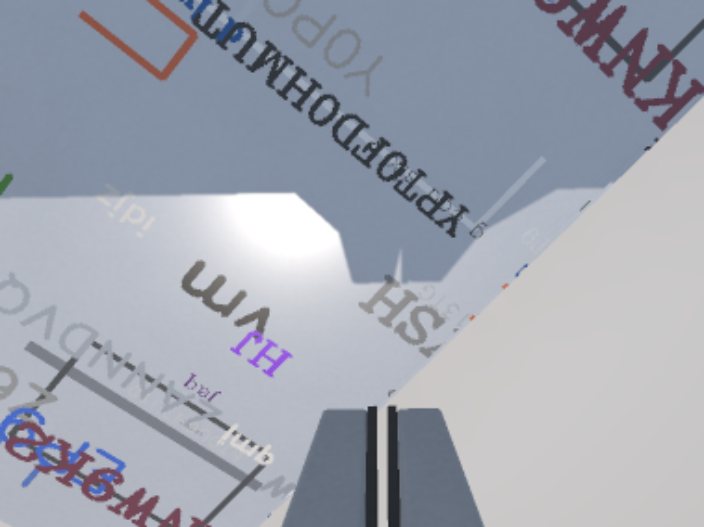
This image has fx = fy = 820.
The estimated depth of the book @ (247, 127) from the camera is 10.5 cm.
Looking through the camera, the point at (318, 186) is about 10.8 cm away.
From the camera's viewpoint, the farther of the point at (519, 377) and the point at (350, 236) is the point at (519, 377).
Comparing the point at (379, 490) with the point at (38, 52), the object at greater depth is the point at (379, 490).
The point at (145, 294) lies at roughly 11.5 cm from the camera.
